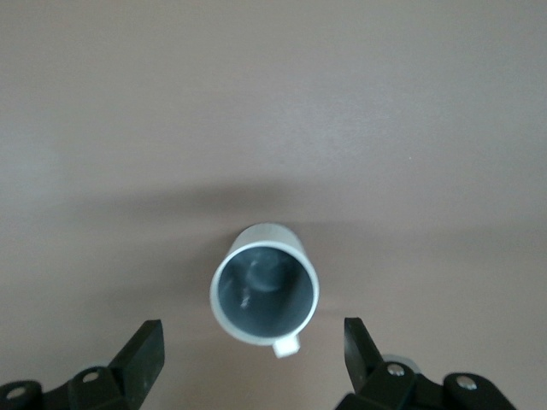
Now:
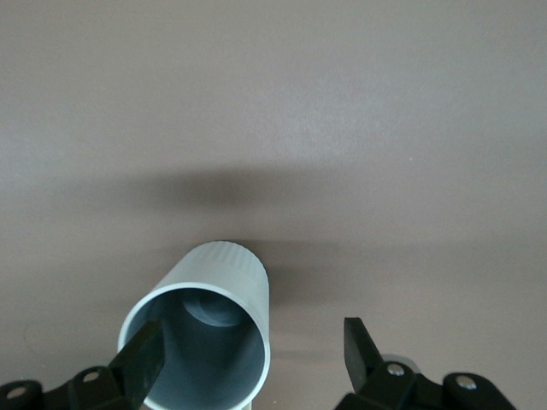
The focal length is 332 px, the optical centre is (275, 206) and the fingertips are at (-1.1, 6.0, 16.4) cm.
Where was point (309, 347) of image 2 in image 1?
[334, 305]
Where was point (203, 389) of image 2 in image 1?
[263, 328]
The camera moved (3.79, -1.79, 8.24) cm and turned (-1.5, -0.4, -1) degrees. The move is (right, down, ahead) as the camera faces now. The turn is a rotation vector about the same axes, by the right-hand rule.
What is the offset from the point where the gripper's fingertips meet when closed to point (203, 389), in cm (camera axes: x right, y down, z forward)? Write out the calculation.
In image 1: (263, 328)
Lens distortion: small
Corrected for the turn = (263, 328) rotated by (1.5, 0.4, 1) degrees = (263, 318)
Shift in y = 318 − 389 = -71 px
Pixels from centre = 318 − 206 = 112 px
Depth = (focal length × move down − pixels from centre × move ahead) / shift = (332 × (-1.79) − 112 × 8.24) / (-71) = (-594.28 − 922.88) / (-71) = -1517.16 / (-71) = 21.4 cm
Right of the camera = (x − centre x) × depth / focal length = (203 − 275) × 21.4 / 332 = -4.6 cm
Down from the camera = (y − centre y) × depth / focal length = (389 − 206) × 21.4 / 332 = 11.8 cm
From the fingertips = (right, down, depth) − fingertips = (-4.6, 11.8, 21.4) − (-1.1, 6.0, 16.4) = (-3.5, 5.8, 5.0) cm
Is that point where the fingertips would close? no
